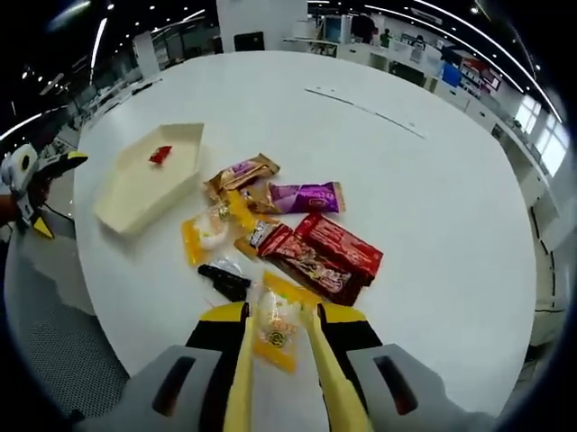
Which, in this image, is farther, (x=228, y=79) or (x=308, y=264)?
(x=228, y=79)

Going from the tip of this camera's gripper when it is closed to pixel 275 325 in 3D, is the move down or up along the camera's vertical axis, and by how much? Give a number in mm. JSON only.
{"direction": "down", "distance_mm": 21}

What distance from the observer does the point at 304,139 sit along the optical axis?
0.868 feet

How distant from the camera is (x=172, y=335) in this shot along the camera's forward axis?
13.0 centimetres

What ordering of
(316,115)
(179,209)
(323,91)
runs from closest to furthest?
(179,209)
(316,115)
(323,91)

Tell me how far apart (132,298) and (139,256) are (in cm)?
5.0

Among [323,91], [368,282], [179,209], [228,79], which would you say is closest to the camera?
[368,282]

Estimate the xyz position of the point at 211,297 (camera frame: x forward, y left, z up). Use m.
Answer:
(0.151, 0.065, -0.069)

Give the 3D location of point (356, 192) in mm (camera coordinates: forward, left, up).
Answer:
(208, -83, 32)

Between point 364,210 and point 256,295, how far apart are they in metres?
0.14

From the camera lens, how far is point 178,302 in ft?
0.48

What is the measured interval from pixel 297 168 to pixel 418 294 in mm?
199

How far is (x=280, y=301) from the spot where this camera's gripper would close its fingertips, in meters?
0.02

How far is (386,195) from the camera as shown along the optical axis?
20.5cm

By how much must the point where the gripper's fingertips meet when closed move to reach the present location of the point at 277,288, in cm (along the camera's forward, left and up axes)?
(1.9, 1.7, 0.0)

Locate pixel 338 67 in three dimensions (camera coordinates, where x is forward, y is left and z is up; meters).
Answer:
(0.556, -0.215, 0.613)

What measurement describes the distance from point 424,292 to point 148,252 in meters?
0.30

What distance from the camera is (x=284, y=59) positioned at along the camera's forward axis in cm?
62.3

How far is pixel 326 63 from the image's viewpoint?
1.924 ft

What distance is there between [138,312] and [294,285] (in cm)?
16.8

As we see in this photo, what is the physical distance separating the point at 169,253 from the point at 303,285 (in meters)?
0.14

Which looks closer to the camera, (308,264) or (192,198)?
(308,264)

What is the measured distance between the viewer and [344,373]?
0.154ft

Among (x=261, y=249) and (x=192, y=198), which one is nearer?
(x=261, y=249)

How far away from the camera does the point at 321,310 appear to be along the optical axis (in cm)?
9.2

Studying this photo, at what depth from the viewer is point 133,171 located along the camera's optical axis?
0.24 m

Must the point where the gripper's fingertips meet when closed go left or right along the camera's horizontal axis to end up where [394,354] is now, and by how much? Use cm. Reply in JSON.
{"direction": "right", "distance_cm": 3.0}
